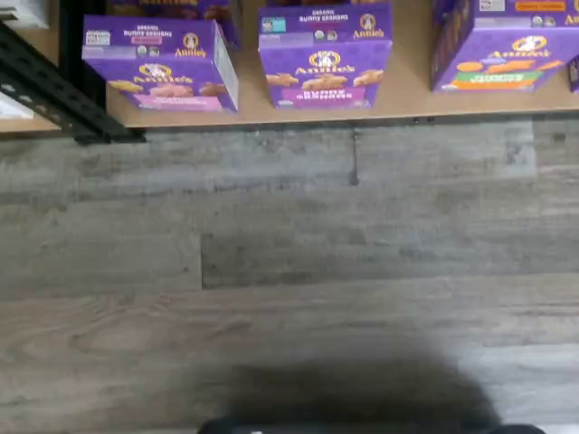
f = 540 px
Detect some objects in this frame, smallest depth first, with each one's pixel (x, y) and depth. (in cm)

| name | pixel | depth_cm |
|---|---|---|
| purple snack box | [160, 64] | 58.1 |
| purple snack box | [332, 56] | 58.9 |
| purple snack box | [483, 45] | 59.9 |

